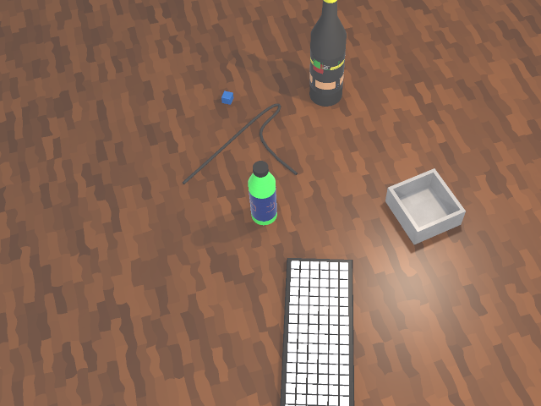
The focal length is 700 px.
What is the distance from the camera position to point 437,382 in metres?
1.257

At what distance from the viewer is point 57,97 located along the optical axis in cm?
166.2

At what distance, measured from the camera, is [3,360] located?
4.292 ft

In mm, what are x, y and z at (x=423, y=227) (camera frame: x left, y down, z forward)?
(-299, 49, 1373)

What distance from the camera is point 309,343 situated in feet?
4.234

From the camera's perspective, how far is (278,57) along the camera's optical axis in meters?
1.709

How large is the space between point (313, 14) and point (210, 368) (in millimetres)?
953

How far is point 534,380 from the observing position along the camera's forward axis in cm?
125.3

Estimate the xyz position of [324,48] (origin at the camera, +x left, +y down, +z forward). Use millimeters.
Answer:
(-112, -322, 1467)

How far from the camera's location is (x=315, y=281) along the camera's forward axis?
4.450 ft

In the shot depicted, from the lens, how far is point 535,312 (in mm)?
1323

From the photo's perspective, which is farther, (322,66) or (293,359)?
(322,66)

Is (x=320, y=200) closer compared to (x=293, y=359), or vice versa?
(x=293, y=359)

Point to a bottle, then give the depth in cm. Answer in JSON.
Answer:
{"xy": [262, 194], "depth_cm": 135.3}

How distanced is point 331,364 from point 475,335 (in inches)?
10.86

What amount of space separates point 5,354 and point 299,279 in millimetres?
571

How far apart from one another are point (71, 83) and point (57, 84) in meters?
0.033
